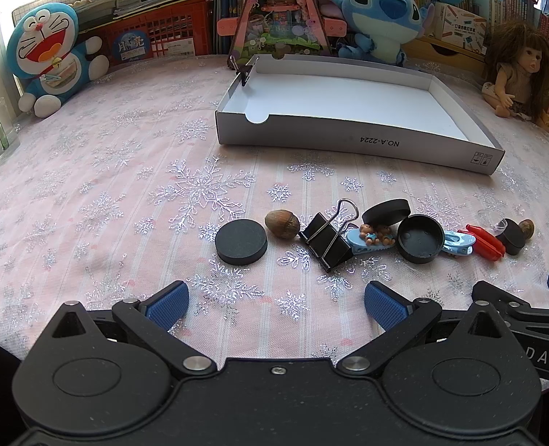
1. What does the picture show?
A gripper faces a row of small items, including a binder clip and round black caps, on a pale snowflake-patterned cloth, with a shallow white box and toys behind them.
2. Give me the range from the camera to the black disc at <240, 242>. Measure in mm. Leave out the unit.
170
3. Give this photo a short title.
Small objects before a white tray
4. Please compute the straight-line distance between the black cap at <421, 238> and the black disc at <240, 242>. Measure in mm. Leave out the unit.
121
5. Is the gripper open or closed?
Open
